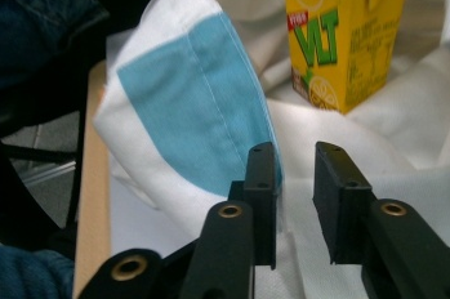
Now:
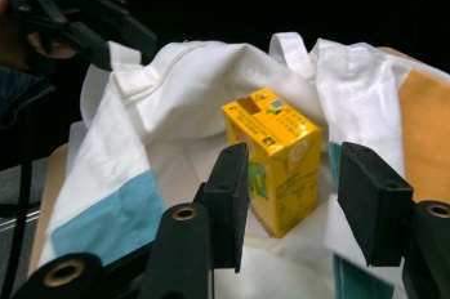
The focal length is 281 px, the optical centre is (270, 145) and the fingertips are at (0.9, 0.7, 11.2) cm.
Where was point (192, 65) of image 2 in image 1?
out of view
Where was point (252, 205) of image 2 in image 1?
[308, 89]
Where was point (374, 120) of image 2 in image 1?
out of view
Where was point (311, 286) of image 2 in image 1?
[390, 154]
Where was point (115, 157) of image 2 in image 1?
[181, 11]
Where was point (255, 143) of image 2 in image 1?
out of view
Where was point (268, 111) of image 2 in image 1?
out of view
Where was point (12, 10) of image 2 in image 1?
out of view
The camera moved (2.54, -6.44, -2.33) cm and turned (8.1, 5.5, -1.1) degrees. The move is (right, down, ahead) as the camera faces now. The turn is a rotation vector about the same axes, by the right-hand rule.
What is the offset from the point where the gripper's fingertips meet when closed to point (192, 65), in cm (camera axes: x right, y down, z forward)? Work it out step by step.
Match in image 1: out of view, so can't triangulate
Depth by eye ~ 22.9 cm
Right of the camera = (x - centre x) * depth / focal length = (192 - 270) * 22.9 / 281 = -6.4 cm
Down from the camera = (y - centre y) * depth / focal length = (65 - 145) * 22.9 / 281 = -6.5 cm
Offset = (right, down, depth) - fingertips = (-6.4, -6.5, 22.9) - (0.9, 0.7, 11.2) = (-7.3, -7.2, 11.7) cm
Is that point where the fingertips would close? no
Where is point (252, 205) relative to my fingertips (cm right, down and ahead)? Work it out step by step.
Match in image 1: (308, 89)
Lens distortion: small
Corrected for the turn = (308, 89) rotated by (-8.1, -5.5, 1.1) degrees = (281, 130)
Parallax in y = 130 - 205 = -75 px
Pixels from centre = 130 - 145 = -15 px
Depth = (focal length * move down - pixels from centre * move ahead) / parallax = (281 * (-6.44) - (-15) * (-2.33)) / (-75) = (-1809.64 - 34.95) / (-75) = -1844.59 / (-75) = 24.6 cm
Right of the camera = (x - centre x) * depth / focal length = (252 - 270) * 24.6 / 281 = -1.6 cm
Down from the camera = (y - centre y) * depth / focal length = (205 - 145) * 24.6 / 281 = 5.3 cm
Offset = (right, down, depth) - fingertips = (-1.6, 5.3, 24.6) - (0.9, 0.7, 11.2) = (-2.5, 4.6, 13.4) cm
Is that point where the fingertips would close? no
